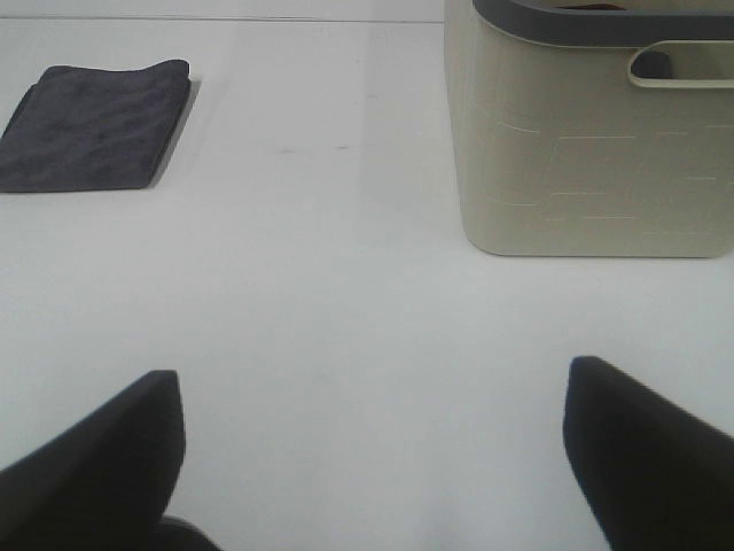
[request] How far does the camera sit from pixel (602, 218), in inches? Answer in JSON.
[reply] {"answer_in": 16}
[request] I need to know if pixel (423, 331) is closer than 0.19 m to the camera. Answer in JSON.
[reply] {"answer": false}
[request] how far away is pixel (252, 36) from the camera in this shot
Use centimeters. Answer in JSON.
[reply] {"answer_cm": 66}
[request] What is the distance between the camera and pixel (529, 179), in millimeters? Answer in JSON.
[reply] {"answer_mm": 383}
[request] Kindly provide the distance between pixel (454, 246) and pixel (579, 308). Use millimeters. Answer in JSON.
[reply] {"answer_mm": 104}
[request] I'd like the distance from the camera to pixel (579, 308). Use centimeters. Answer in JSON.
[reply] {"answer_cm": 42}
